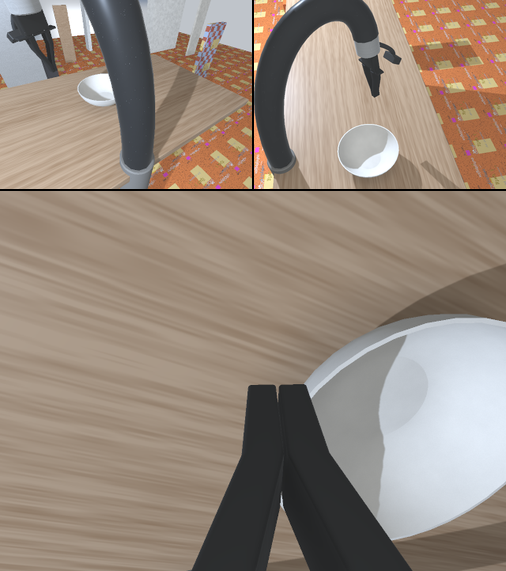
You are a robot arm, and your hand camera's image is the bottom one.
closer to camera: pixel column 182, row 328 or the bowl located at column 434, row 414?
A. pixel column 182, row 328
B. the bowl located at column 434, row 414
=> A. pixel column 182, row 328
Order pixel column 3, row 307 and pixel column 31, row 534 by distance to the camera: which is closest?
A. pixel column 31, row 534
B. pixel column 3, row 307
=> B. pixel column 3, row 307
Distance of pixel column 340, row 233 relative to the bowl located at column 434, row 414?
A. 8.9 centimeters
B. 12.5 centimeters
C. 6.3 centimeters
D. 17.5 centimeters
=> D. 17.5 centimeters
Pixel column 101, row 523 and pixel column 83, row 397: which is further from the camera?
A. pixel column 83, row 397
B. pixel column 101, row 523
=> B. pixel column 101, row 523
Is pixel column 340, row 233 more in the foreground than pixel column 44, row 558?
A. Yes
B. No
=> A. Yes
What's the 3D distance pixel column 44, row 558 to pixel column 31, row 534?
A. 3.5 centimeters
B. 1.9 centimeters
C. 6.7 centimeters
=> A. 3.5 centimeters
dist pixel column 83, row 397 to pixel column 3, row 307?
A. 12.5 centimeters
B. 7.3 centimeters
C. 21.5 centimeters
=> B. 7.3 centimeters
